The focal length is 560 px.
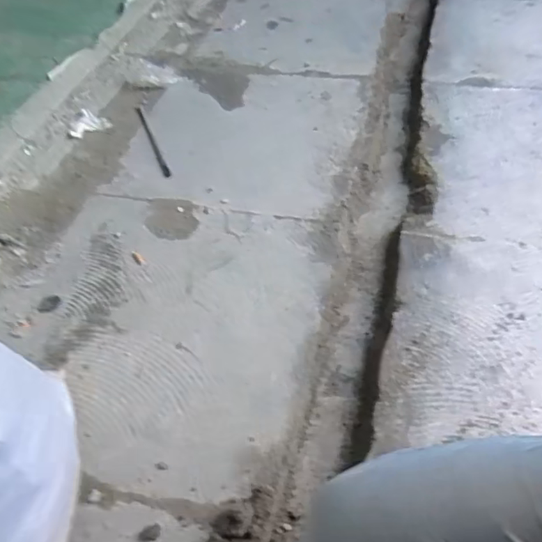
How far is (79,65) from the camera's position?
1.51m

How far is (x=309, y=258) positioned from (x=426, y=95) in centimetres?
67.2

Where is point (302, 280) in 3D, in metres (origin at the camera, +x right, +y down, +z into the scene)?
(0.056, 0.017, 1.012)

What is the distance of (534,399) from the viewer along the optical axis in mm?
836

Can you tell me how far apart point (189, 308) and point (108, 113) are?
2.224 ft

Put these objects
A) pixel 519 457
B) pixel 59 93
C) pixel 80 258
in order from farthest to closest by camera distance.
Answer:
pixel 59 93
pixel 80 258
pixel 519 457

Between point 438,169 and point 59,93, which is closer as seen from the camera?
point 438,169

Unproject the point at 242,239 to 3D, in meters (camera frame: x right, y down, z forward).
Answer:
(-0.056, -0.062, 1.089)

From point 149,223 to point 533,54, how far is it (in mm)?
1121

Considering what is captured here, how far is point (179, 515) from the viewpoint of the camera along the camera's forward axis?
73.2cm

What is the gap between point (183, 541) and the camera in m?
0.71

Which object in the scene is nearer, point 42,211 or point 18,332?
point 18,332

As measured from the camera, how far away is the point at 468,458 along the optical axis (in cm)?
47.6

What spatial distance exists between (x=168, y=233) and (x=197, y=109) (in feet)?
1.53

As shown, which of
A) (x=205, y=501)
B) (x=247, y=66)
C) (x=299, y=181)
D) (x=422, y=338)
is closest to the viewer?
(x=205, y=501)

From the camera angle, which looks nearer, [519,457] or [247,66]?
[519,457]

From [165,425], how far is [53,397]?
0.19 m

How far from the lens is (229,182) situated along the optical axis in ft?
3.93

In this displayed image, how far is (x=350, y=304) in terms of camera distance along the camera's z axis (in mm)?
1035

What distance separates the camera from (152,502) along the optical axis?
2.435 ft

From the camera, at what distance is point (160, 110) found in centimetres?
141.7

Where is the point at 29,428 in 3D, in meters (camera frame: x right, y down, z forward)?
(-0.252, 0.164, 0.575)

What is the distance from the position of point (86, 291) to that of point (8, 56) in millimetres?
877
